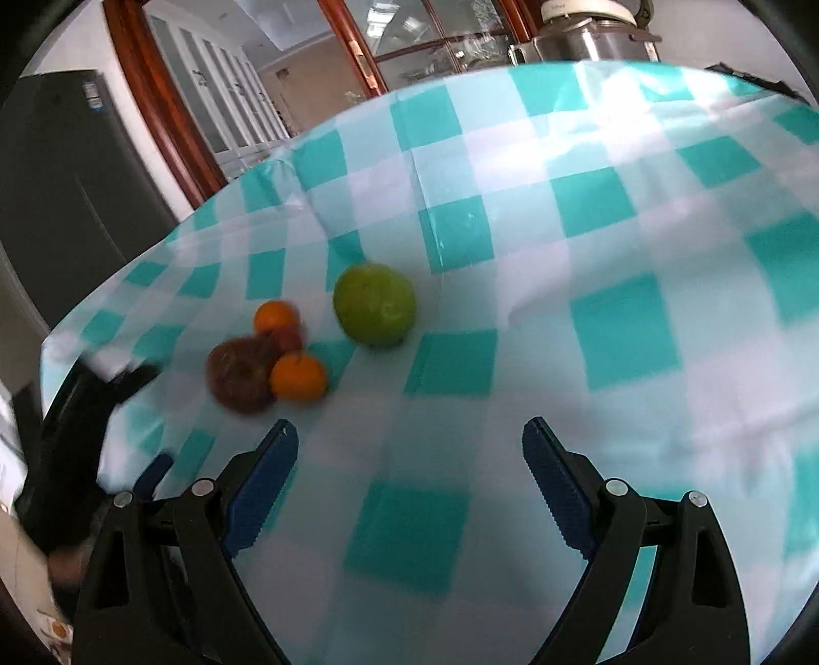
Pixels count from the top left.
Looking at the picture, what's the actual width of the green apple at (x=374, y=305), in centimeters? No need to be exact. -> 6
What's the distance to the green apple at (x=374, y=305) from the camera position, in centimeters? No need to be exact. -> 21
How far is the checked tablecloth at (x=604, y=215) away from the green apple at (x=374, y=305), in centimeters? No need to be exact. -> 17
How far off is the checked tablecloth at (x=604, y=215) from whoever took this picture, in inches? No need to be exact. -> 7
